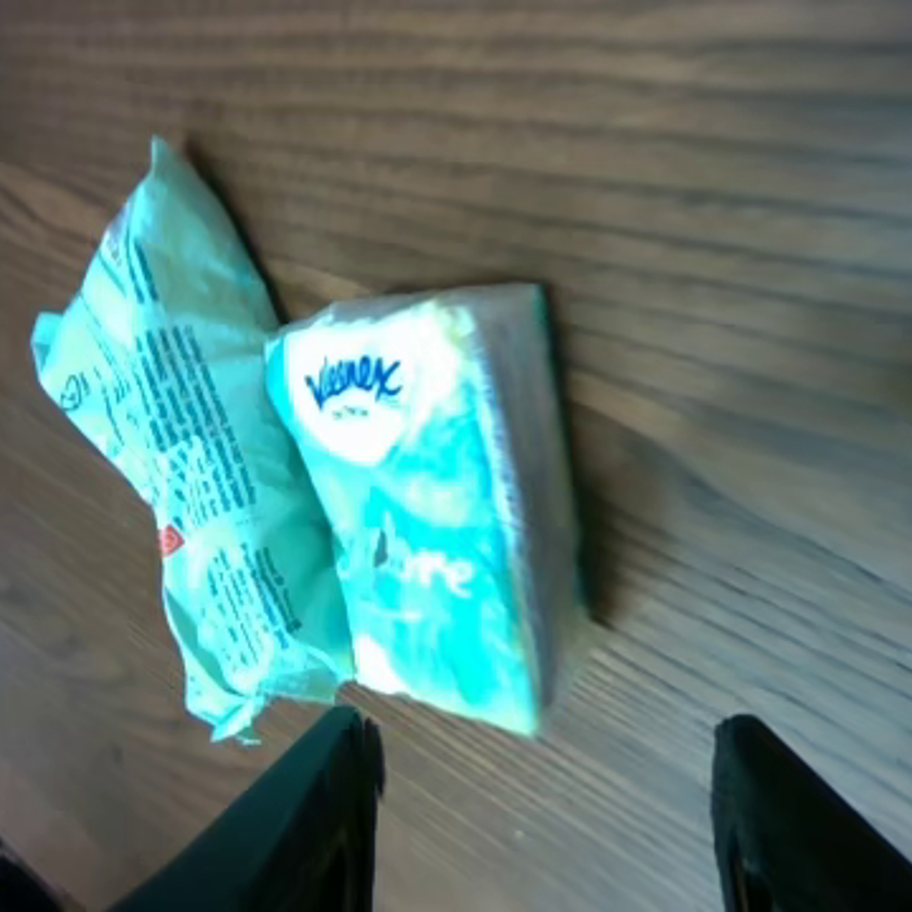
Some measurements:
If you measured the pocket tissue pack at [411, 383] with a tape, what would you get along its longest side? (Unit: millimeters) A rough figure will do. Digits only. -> 73
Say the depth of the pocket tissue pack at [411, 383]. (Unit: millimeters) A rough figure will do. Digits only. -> 131
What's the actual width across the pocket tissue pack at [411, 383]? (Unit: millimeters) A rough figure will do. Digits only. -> 45
